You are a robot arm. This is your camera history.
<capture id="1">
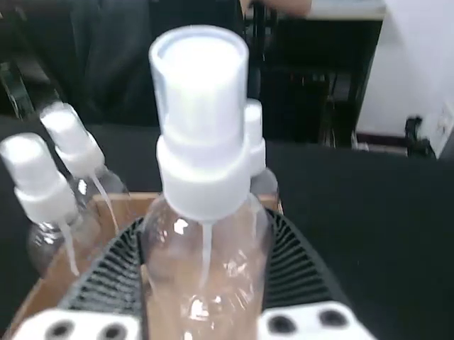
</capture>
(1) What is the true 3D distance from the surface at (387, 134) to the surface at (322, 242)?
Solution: 160.0 cm
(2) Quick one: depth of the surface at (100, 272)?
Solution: 9.3 cm
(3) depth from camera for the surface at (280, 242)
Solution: 10.6 cm
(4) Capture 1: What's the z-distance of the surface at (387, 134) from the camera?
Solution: 166.8 cm
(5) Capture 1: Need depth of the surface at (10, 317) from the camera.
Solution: 23.8 cm
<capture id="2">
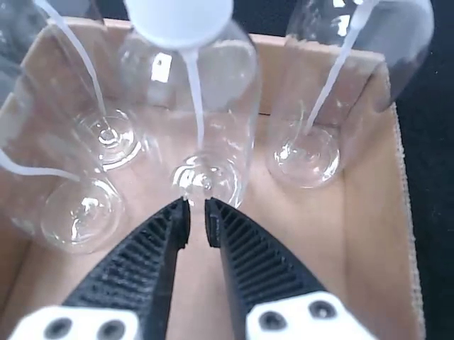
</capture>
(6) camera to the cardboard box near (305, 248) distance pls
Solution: 15.4 cm
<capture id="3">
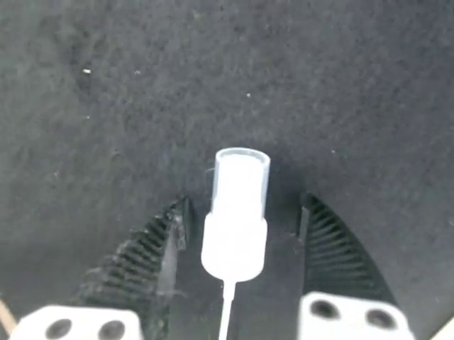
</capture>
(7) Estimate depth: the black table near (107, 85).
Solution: 10.5 cm
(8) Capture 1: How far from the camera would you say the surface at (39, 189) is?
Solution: 15.1 cm
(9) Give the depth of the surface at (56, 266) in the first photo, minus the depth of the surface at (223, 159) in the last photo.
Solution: 6.0 cm
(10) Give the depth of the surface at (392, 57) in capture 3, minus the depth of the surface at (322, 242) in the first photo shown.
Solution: -17.2 cm
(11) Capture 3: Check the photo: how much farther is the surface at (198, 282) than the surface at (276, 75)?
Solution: 3.3 cm
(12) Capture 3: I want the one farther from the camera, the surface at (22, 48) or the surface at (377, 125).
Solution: the surface at (377, 125)
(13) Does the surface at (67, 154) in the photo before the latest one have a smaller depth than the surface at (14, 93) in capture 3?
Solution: no
